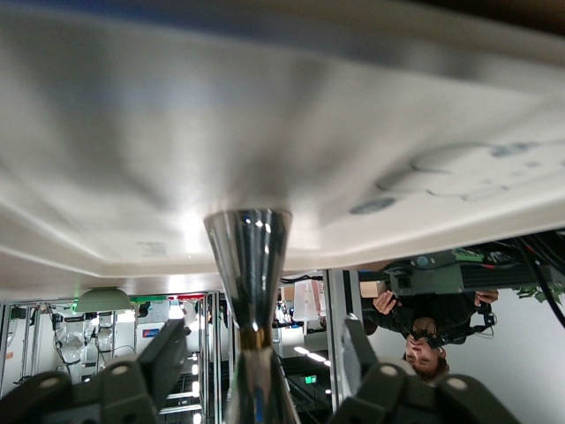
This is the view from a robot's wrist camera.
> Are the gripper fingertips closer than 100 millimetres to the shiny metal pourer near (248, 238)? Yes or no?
Yes
